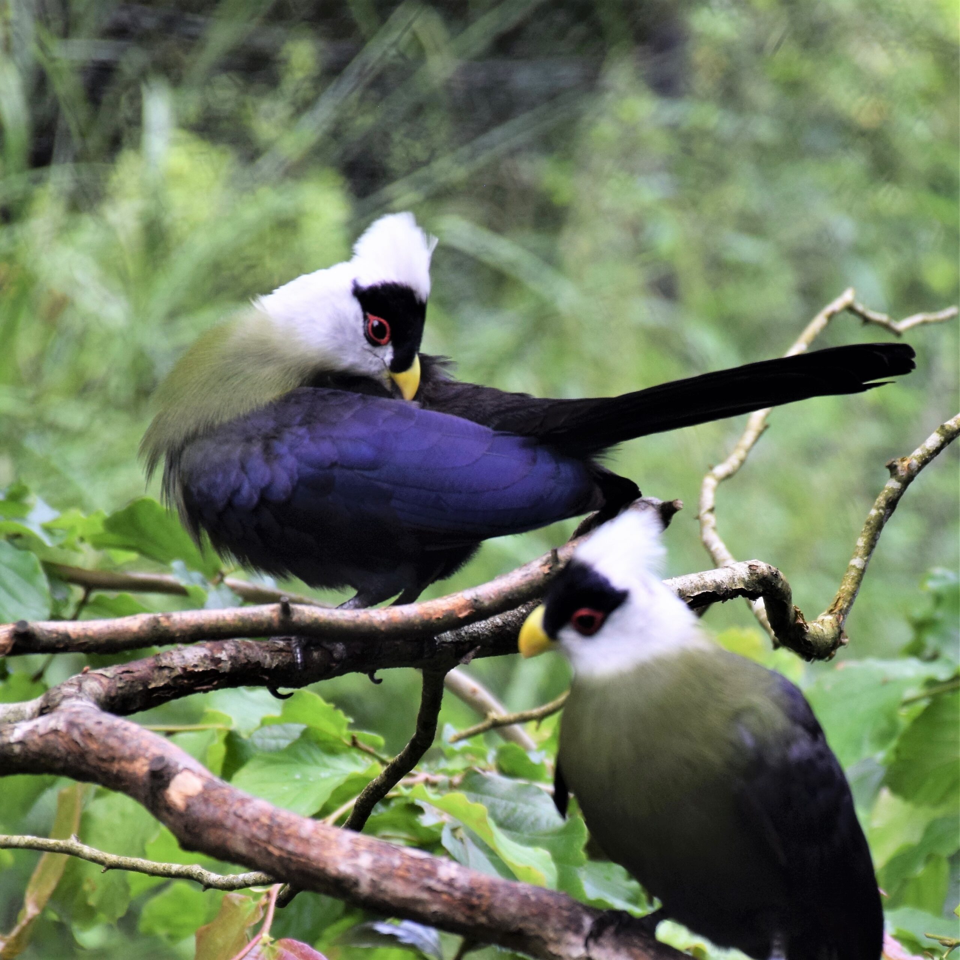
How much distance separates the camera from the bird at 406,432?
684 millimeters, roughly.
